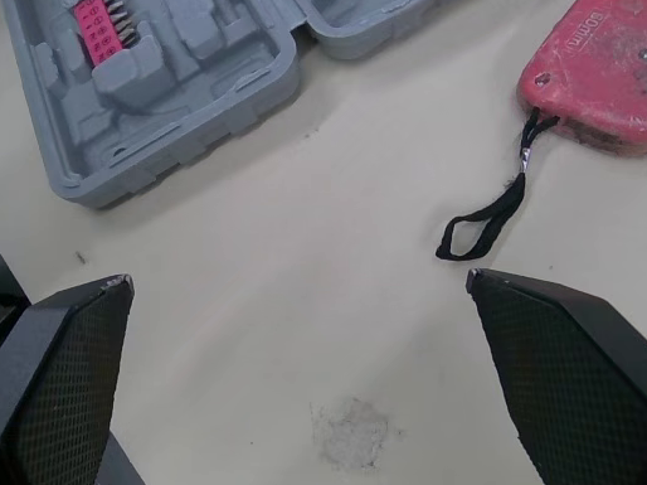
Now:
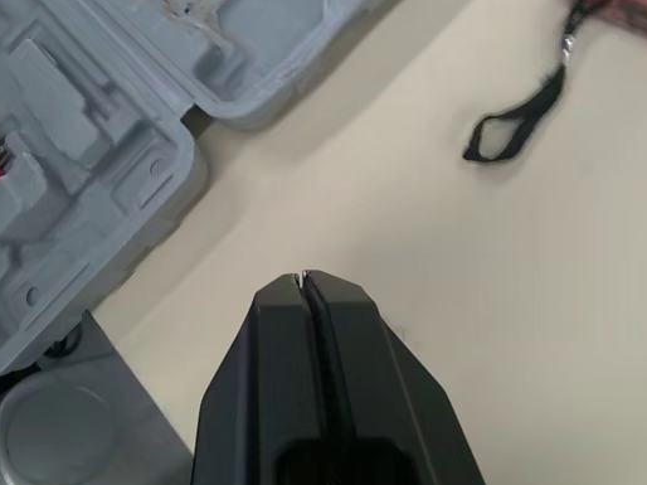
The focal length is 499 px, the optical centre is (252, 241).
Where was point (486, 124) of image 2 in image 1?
[456, 224]
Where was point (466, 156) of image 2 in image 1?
[438, 254]
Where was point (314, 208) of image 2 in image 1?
[300, 299]
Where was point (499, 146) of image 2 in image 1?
[467, 245]
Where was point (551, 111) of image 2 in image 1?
[515, 214]
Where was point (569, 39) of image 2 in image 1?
[526, 151]
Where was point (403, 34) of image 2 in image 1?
[380, 142]
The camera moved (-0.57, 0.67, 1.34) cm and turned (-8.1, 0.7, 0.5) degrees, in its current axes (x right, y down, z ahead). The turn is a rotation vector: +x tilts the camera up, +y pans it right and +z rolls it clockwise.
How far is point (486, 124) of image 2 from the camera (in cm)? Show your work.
Match in image 1: (456, 224)
Lens distortion: small
Without the rotation = (456, 224) rotated by (8.1, -0.7, -0.5) degrees = (451, 151)
Parallax in x = 451 - 486 = -35 px
Pixels from centre = 451 - 252 = 199 px
Depth = (focal length * move right - pixels from centre * move ahead) / parallax = (499 * (-0.57) - 199 * 1.34) / (-35) = (-284.43 - 266.66) / (-35) = -551.09 / (-35) = 15.7 cm
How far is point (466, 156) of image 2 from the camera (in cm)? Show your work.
Match in image 1: (438, 254)
Lens distortion: small
Without the rotation = (438, 254) rotated by (8.1, -0.7, -0.5) degrees = (432, 182)
Parallax in x = 432 - 466 = -34 px
Pixels from centre = 432 - 252 = 180 px
Depth = (focal length * move right - pixels from centre * move ahead) / parallax = (499 * (-0.57) - 180 * 1.34) / (-34) = (-284.43 - 241.2) / (-34) = -525.63 / (-34) = 15.5 cm
